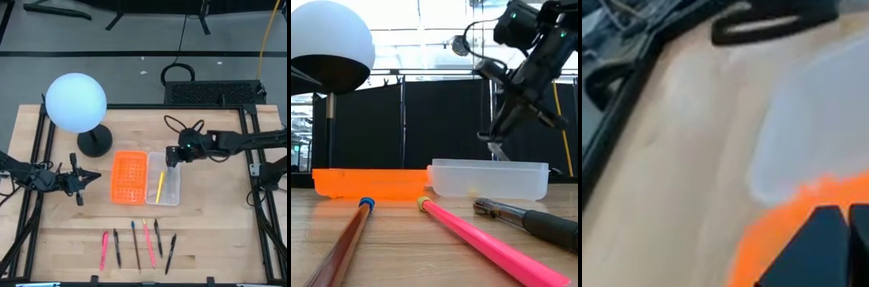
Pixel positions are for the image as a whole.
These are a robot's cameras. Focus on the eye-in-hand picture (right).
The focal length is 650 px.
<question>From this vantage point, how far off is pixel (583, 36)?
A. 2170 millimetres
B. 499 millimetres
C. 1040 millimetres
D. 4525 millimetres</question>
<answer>D. 4525 millimetres</answer>
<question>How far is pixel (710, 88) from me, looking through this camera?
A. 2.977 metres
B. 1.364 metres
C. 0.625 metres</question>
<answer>C. 0.625 metres</answer>
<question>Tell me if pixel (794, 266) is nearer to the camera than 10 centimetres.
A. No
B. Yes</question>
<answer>B. Yes</answer>
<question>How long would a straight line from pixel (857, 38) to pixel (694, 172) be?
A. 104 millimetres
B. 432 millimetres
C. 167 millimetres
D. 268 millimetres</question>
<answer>C. 167 millimetres</answer>
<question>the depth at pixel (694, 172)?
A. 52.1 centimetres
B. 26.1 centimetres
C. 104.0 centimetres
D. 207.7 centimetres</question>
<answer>A. 52.1 centimetres</answer>
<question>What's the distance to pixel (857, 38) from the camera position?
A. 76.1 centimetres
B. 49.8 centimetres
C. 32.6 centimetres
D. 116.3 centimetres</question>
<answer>B. 49.8 centimetres</answer>
